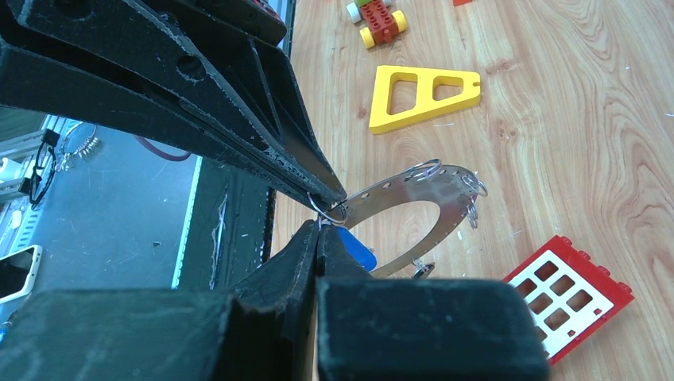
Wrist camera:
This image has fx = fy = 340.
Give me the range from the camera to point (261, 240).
414 mm

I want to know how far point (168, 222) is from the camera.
479 mm

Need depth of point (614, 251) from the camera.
284 mm

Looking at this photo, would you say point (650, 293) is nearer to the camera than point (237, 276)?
Yes

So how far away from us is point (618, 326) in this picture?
263 mm

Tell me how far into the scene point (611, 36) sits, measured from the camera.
364 mm

